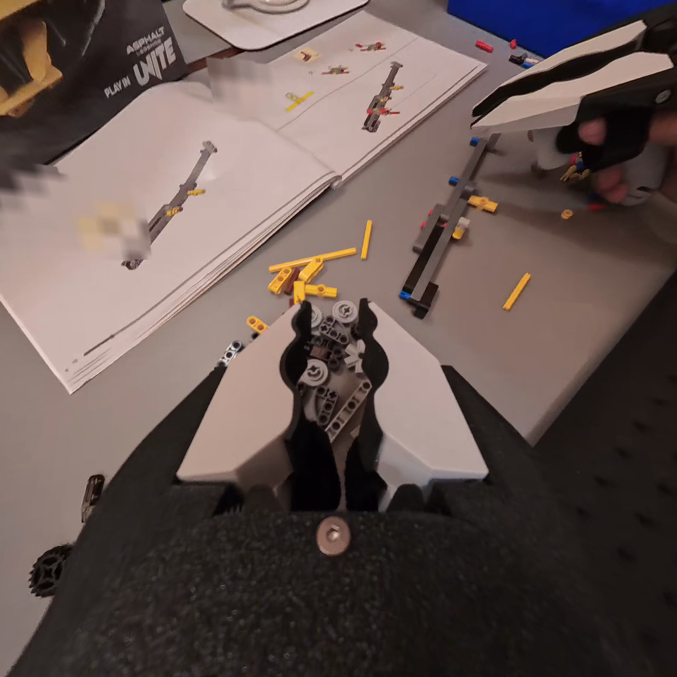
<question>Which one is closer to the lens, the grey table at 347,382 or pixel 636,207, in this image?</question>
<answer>Should be the grey table at 347,382.</answer>
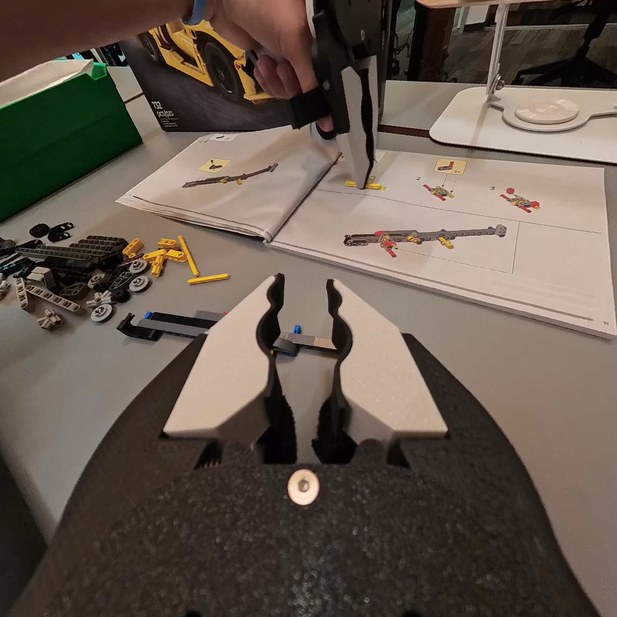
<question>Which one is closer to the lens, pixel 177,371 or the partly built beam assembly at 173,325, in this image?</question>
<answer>Should be pixel 177,371.</answer>
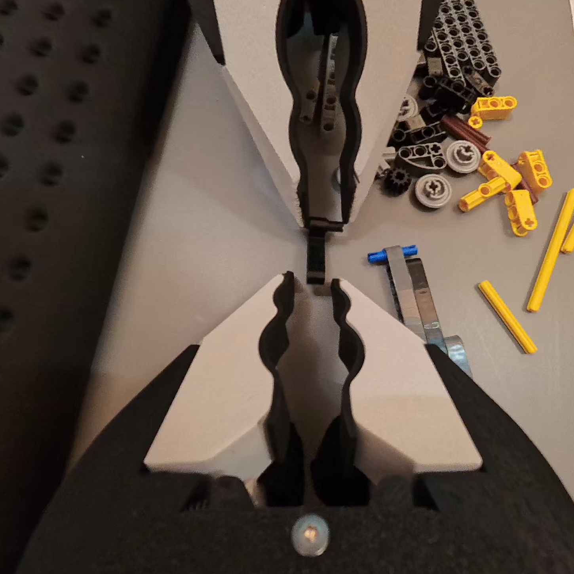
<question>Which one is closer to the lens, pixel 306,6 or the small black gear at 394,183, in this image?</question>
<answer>Should be the small black gear at 394,183.</answer>
